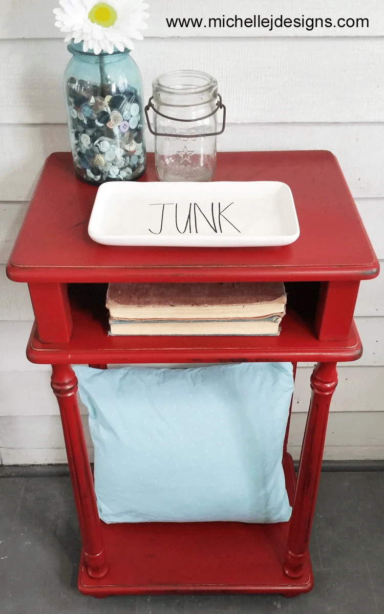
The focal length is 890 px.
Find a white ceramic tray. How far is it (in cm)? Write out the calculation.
Location: (194, 214)
Endpoints: (91, 214), (294, 214)
Apparent size = 294 − 91 = 203 px
Actual size ≈ 25.4 cm
Distance from the camera = focal length × actual size ÷ apparent size = 890 × 25.4 ÷ 203 = 111.4 cm
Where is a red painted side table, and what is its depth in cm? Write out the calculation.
Location: (301, 338)
Endpoints: (188, 590), (218, 154)
Apparent size = √((218 − 188)² + (590 − 154)²) = 437 px
Actual size ≈ 56.6 cm
Distance from the camera = focal length × actual size ÷ apparent size = 890 × 56.6 ÷ 437 = 115.3 cm
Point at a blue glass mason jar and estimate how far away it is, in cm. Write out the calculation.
Location: (104, 114)
Endpoints: (91, 51), (113, 180)
Apparent size = √((113 − 91)² + (180 − 51)²) = 131 px
Actual size ≈ 16.6 cm
Distance from the camera = focal length × actual size ÷ apparent size = 890 × 16.6 ÷ 131 = 112.8 cm
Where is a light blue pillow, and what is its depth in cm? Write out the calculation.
Location: (190, 441)
Endpoints: (92, 438), (282, 447)
Apparent size = √((282 − 92)² + (447 − 438)²) = 190 px
Actual size ≈ 31.2 cm
Distance from the camera = focal length × actual size ÷ apparent size = 890 × 31.2 ÷ 190 = 146.1 cm
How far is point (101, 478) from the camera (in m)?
1.484
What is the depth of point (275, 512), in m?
1.497
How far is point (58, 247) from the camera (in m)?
1.067
